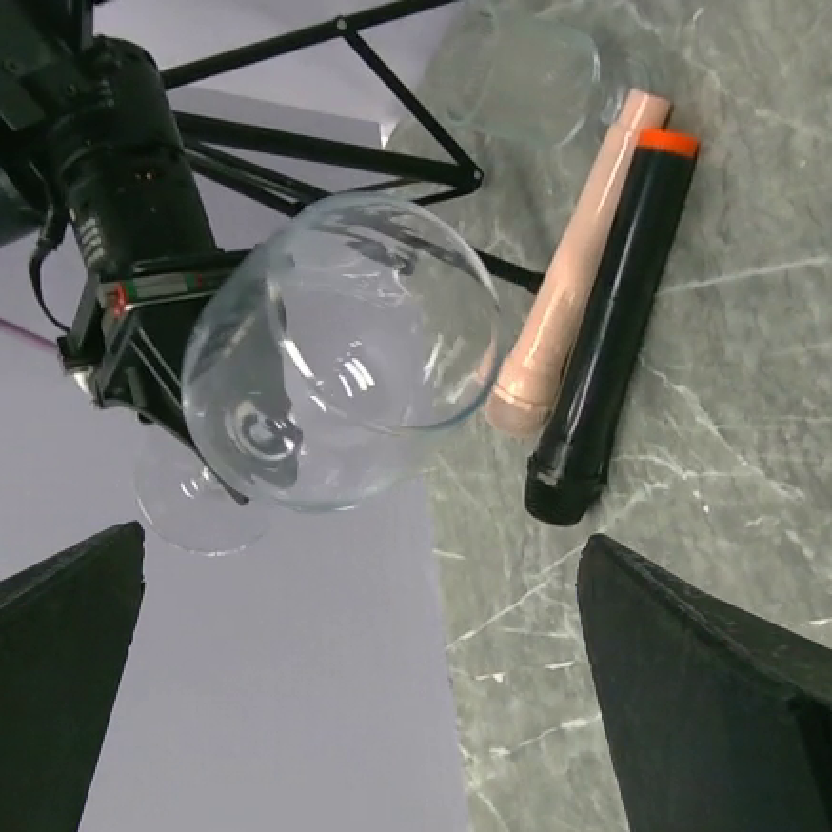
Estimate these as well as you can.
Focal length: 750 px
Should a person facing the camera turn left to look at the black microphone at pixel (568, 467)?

yes

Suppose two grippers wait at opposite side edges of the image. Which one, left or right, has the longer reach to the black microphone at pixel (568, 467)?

left

